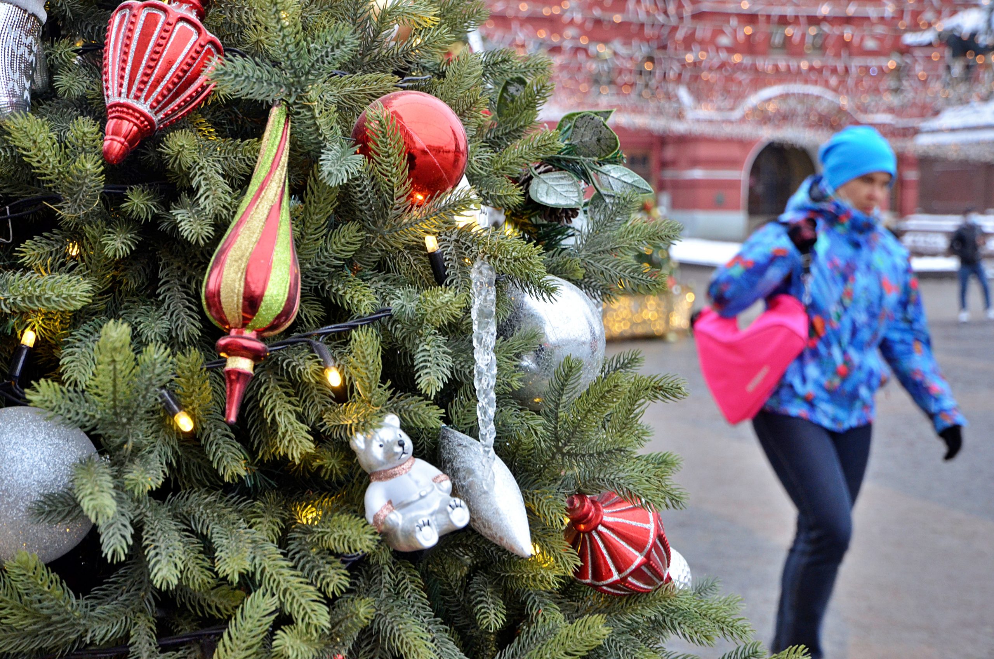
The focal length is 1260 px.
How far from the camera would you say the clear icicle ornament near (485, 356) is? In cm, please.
74.6 cm.

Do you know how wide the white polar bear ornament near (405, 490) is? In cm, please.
4.9 cm.

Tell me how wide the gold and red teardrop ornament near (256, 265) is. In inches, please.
1.9 in.

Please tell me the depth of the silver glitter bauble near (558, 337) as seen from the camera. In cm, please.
87.1 cm.

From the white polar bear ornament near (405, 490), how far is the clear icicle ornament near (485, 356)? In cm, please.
9.1 cm.

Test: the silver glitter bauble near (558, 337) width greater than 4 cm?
Yep.

